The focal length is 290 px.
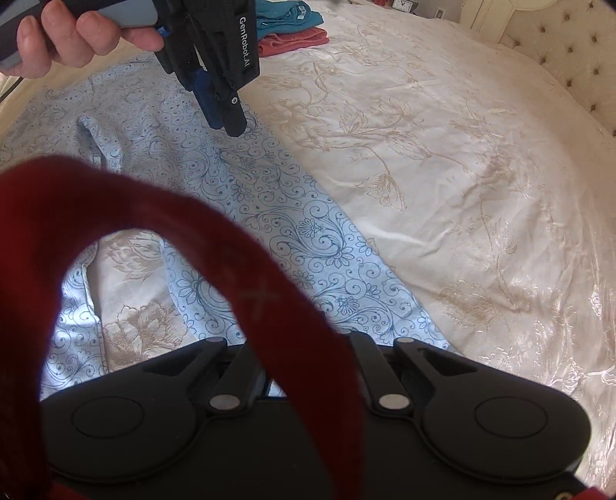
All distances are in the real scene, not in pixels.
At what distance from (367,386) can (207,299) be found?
0.140 meters

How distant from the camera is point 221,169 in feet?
0.780

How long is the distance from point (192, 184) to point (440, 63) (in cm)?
63.7

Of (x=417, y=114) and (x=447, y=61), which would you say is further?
(x=447, y=61)

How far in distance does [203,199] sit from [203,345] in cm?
16.6

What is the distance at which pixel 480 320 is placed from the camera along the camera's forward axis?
8.15 inches

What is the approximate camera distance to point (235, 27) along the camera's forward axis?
110 millimetres

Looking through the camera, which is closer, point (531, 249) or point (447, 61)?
point (531, 249)

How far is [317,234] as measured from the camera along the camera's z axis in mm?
223

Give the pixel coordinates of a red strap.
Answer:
[239,269]

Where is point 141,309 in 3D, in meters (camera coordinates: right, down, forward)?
(-0.118, 0.039, 0.173)

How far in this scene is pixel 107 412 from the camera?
0.044 meters

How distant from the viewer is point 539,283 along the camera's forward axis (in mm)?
244

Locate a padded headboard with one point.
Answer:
(569, 53)

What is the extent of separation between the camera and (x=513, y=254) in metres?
0.255

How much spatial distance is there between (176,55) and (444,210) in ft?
0.893

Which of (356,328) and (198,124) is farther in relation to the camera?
(198,124)

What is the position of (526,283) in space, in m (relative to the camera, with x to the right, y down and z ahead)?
(0.226, 0.031, 0.239)

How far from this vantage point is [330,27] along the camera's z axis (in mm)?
502
